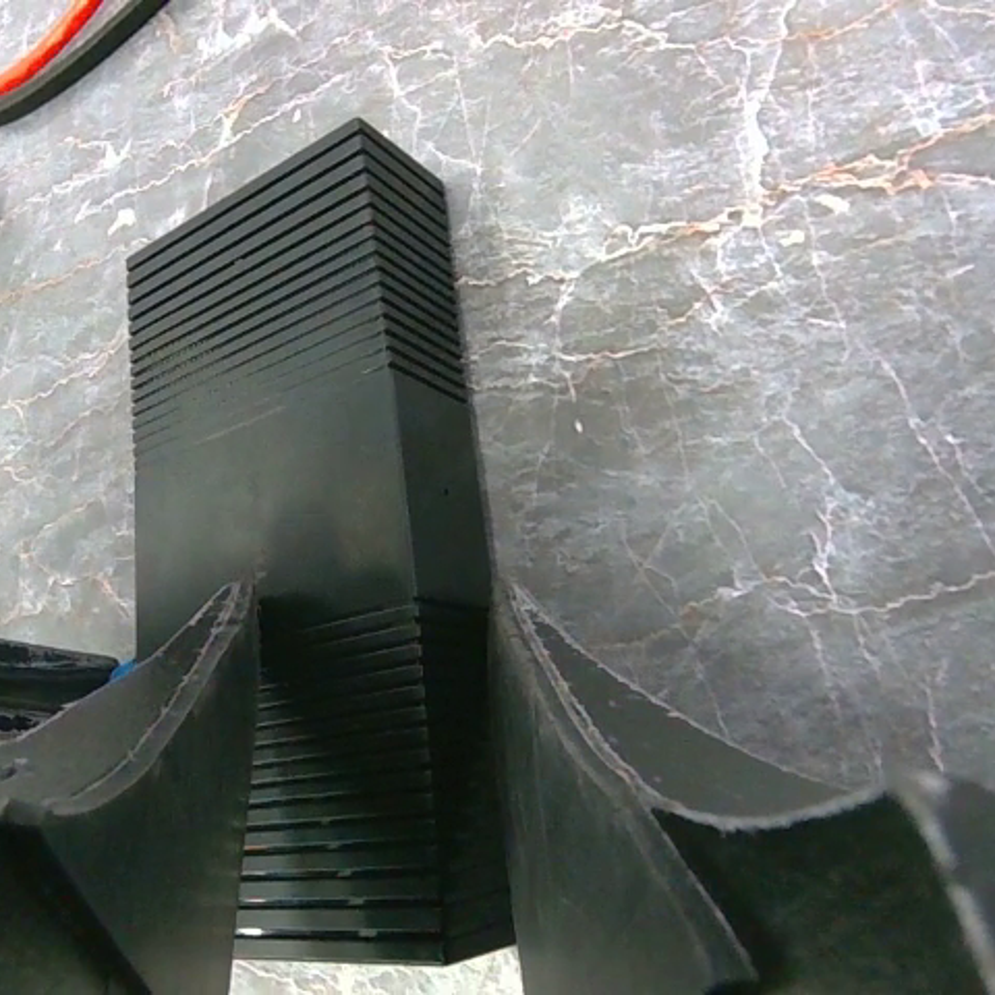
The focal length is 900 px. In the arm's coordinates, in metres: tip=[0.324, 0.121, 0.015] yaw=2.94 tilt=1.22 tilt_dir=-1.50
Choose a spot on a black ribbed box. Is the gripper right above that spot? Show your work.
Black ribbed box: at (309, 488)
Going straight down, the gripper lands at: (374, 603)
Error right in the image ≈ -0.009 m
Error up in the image ≈ 0.020 m
Image right, in the arm's axes = (cos(yaw), sin(yaw)) = (cos(2.94), sin(2.94)) = (-0.980, 0.200)
Image up, in the arm's axes = (-sin(yaw), cos(yaw)) = (-0.200, -0.980)
Move = error right * image right + error up * image up = -0.009 * (-0.980, 0.200) + 0.020 * (-0.200, -0.980) = (0.005, -0.021) m
Goal = tip + move = (0.324, 0.121) + (0.005, -0.021) = (0.329, 0.100) m
Distance to move = sqrt(0.005^2 + (-0.021)^2) = 0.022 m
Lined up (within 0.02 m)? 0.022 >= 0.02, so no
